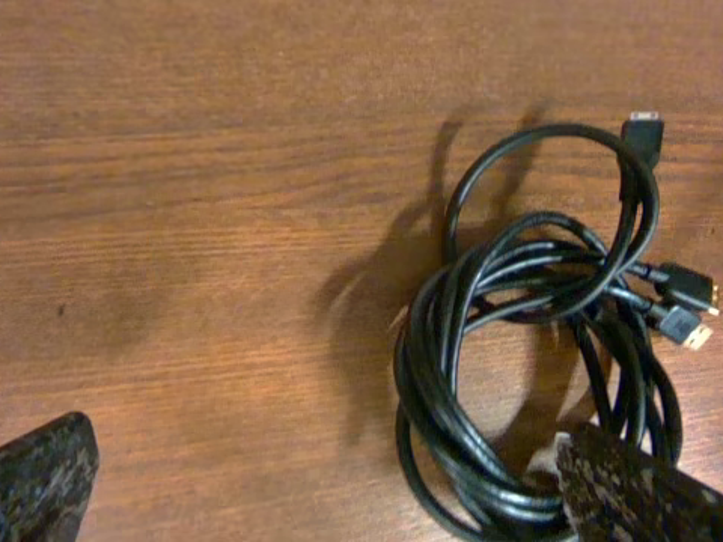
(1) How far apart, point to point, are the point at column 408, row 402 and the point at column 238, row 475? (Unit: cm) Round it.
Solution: 7 centimetres.
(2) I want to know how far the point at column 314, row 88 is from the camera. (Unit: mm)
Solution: 213 millimetres.
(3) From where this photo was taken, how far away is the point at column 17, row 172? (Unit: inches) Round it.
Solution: 7 inches.
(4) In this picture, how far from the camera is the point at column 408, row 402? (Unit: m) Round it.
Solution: 0.17 metres.
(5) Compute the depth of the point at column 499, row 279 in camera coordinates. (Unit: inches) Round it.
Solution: 8 inches.
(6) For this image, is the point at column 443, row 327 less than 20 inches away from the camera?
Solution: Yes.
